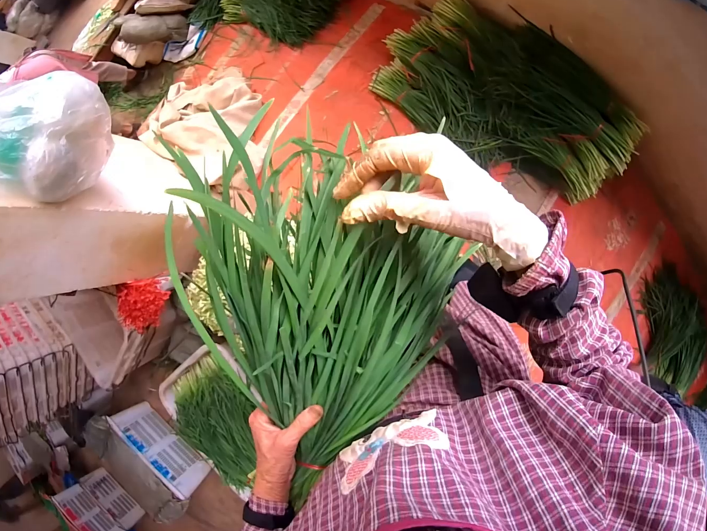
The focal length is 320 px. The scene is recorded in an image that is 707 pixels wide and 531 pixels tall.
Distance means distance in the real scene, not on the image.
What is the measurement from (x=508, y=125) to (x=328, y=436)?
111.8 centimetres

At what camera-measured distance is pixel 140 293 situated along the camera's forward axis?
2.733 feet

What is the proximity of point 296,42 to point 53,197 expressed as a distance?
4.089ft

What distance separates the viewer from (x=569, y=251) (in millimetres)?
1136

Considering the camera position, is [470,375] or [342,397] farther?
[470,375]

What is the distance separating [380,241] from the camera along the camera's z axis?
0.292 m

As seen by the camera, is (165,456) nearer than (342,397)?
No

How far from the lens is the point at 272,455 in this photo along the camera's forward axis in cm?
31.7

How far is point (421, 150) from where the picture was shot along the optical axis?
8.44 inches

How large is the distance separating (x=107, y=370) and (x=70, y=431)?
0.984 metres

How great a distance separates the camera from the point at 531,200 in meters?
1.140

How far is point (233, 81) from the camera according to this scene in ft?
4.036

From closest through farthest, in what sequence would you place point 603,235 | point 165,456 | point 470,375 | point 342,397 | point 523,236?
point 523,236 → point 342,397 → point 470,375 → point 603,235 → point 165,456

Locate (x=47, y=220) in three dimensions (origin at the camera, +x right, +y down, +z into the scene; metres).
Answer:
(-0.677, -0.109, 0.473)

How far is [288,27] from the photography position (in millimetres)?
1167

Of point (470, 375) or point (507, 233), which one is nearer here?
point (507, 233)

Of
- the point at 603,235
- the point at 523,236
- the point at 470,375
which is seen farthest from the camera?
the point at 603,235

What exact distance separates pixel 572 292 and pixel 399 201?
6.64 inches

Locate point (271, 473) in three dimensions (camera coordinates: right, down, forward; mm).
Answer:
(-91, 243, 311)

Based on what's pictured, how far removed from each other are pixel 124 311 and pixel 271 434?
2.542ft

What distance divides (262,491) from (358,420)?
0.490 ft

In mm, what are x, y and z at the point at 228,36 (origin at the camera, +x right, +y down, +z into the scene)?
(-630, -1228, 1303)

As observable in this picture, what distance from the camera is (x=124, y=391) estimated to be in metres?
1.521
